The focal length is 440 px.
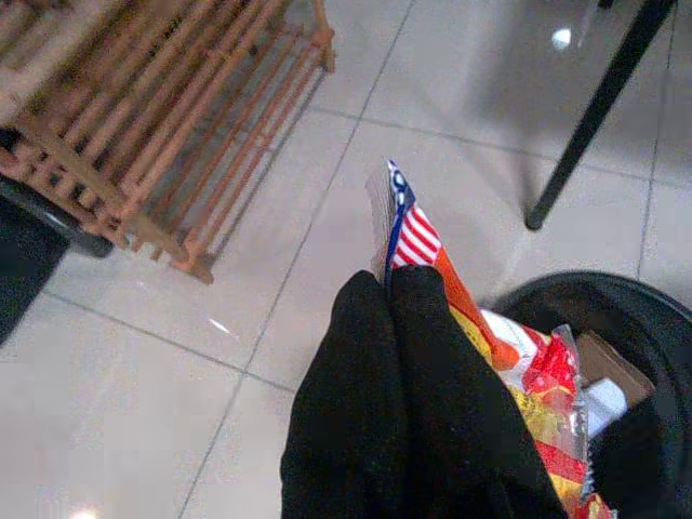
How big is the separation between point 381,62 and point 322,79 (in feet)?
0.433

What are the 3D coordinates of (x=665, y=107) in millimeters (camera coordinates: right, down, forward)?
(584, -280, 813)

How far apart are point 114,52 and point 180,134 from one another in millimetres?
127

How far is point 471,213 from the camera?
2.589ft

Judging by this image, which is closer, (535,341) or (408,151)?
(535,341)

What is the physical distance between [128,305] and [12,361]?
0.225 m

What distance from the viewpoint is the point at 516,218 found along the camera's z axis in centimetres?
77.3

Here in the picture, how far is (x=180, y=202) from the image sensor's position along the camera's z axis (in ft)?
2.765

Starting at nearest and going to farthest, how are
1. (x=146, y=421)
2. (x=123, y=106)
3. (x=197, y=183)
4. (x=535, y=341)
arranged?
(x=535, y=341) → (x=123, y=106) → (x=146, y=421) → (x=197, y=183)

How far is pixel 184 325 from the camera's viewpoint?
2.499 ft

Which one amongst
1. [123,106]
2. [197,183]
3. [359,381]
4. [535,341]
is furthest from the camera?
[197,183]

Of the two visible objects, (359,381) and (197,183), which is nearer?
(359,381)

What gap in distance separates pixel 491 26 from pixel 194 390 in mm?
943

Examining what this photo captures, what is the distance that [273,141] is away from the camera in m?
0.905

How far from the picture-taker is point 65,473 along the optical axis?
2.290 ft

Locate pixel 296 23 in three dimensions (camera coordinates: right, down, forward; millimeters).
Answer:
(-123, -546, 1019)

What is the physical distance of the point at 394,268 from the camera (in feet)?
0.308

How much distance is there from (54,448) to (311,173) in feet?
2.111

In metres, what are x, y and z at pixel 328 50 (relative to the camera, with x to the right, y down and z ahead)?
(-0.046, -0.437, 0.921)

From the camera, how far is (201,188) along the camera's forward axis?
2.706ft

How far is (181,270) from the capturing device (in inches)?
28.47

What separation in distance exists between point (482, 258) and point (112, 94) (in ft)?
2.001

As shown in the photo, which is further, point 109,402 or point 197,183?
point 197,183
